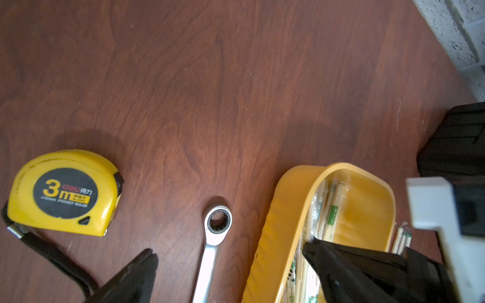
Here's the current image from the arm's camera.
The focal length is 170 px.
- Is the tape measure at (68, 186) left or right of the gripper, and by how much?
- 11.8 centimeters left
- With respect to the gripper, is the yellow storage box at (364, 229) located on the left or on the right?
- right
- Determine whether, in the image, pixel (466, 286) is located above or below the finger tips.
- below
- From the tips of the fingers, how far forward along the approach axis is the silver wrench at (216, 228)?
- 6.8 centimeters
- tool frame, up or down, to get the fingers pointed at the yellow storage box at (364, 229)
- down
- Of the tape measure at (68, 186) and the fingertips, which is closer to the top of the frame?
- the tape measure at (68, 186)
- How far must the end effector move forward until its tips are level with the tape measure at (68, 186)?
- 3.2 centimeters
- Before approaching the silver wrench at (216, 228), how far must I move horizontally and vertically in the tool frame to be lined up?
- 2.6 centimeters left; 6.4 centimeters down
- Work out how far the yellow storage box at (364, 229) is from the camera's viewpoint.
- 25.0 centimeters
